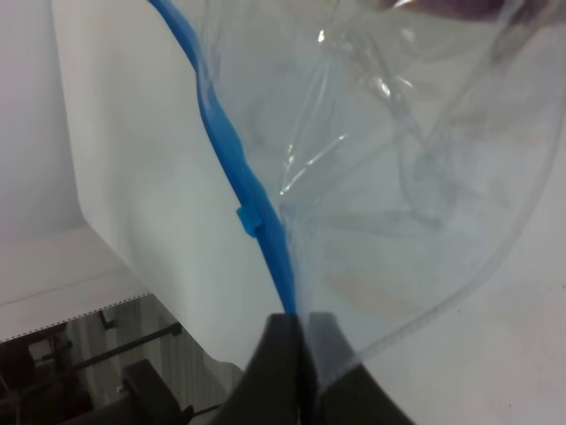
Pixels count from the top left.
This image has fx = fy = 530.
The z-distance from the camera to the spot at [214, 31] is 381 mm.
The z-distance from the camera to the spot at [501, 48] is 218 mm.
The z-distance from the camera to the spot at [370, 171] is 300 mm.
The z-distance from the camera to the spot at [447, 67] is 243 mm.
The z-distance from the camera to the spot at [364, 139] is 298 mm.
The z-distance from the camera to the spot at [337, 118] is 311 mm.
